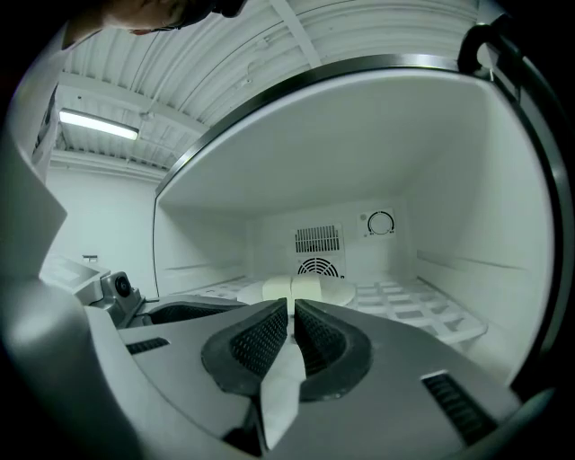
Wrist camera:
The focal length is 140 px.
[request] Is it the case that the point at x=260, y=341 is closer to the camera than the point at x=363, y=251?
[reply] yes
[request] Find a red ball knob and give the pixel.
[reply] not visible
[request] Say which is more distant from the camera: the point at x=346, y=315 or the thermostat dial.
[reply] thermostat dial
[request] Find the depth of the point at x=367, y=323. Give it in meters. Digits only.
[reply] 0.060
